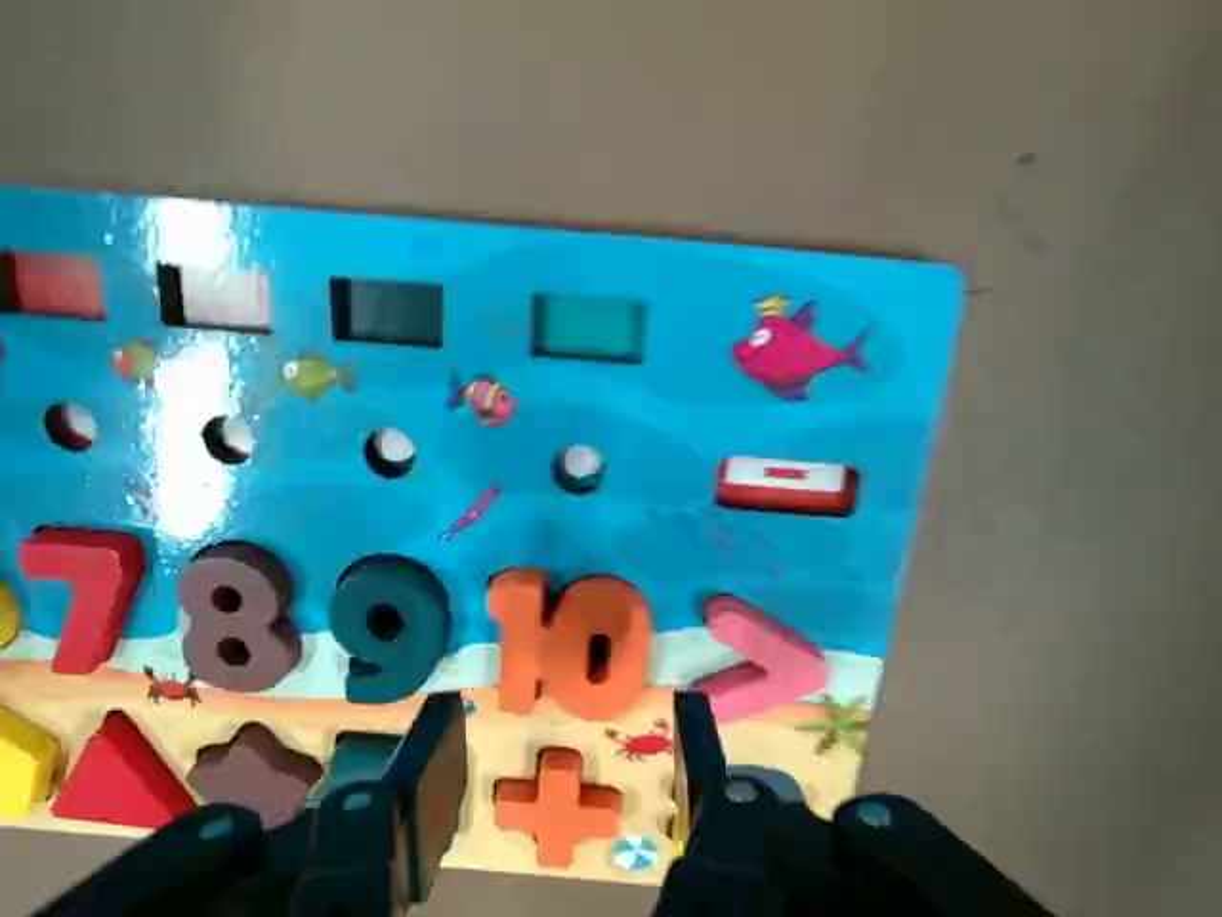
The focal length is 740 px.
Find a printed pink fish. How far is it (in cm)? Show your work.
Pixel: (489, 400)
Opposite edges: (452, 385), (513, 412)
Size in pixels = √((513 - 452)² + (412 - 385)²) = 67 px
True size ≈ 1.6 cm
Depth = focal length · true size / size in pixels = 740 · 1.6 / 67 = 17.7 cm
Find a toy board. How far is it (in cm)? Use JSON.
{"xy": [346, 467], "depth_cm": 19.0}
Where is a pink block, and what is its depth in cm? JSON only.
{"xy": [783, 669], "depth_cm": 19.3}
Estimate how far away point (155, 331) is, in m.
0.181
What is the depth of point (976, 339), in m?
0.175
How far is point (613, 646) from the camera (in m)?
0.195
